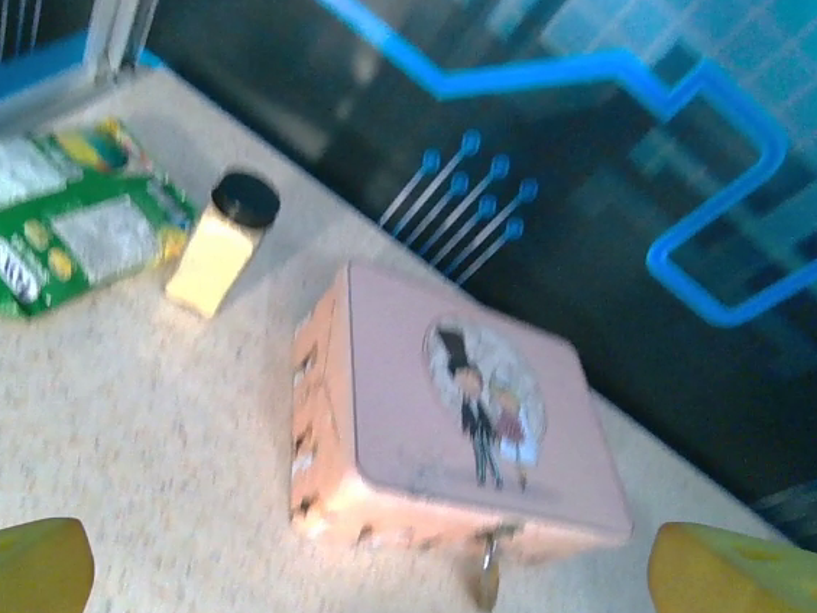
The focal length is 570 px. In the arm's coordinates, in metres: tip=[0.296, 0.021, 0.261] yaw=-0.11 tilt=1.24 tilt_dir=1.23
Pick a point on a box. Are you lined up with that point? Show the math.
Box: at (462, 418)
Going straight down, the gripper lands: below the picture
Offset right in the picture ≈ 0.178 m
Offset up in the picture ≈ 0.173 m
Picture right, in the arm's axes = (cos(yaw), sin(yaw)) = (cos(-0.11), sin(-0.11)) = (0.994, -0.110)
Picture up, in the arm's axes = (-sin(yaw), cos(yaw)) = (0.110, 0.994)
Move = offset right × picture right + offset up × picture up = 0.178 × (0.994, -0.110) + 0.173 × (0.110, 0.994) = (0.196, 0.152) m
New position = tip + move = (0.296, 0.021) + (0.196, 0.152) = (0.492, 0.173) m
Length of the move = √(0.196² + 0.152²) = 0.248 m
Lined up (within 0.02 m)? 0.248 ≥ 0.02, so no
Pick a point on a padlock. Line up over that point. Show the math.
Padlock: at (483, 576)
Going straight down, the gripper lands: below the picture
Offset right in the picture ≈ 0.241 m
Offset up in the picture ≈ 0.097 m
Picture right, in the arm's axes = (cos(yaw), sin(yaw)) = (cos(-0.11), sin(-0.11)) = (0.994, -0.110)
Picture up, in the arm's axes = (-sin(yaw), cos(yaw)) = (0.110, 0.994)
Move = offset right × picture right + offset up × picture up = 0.241 × (0.994, -0.110) + 0.097 × (0.110, 0.994) = (0.250, 0.070) m
New position = tip + move = (0.296, 0.021) + (0.250, 0.070) = (0.546, 0.091) m
Length of the move = √(0.250² + 0.070²) = 0.260 m
Lined up before moving (within 0.02 m)? 0.260 ≥ 0.02, so no
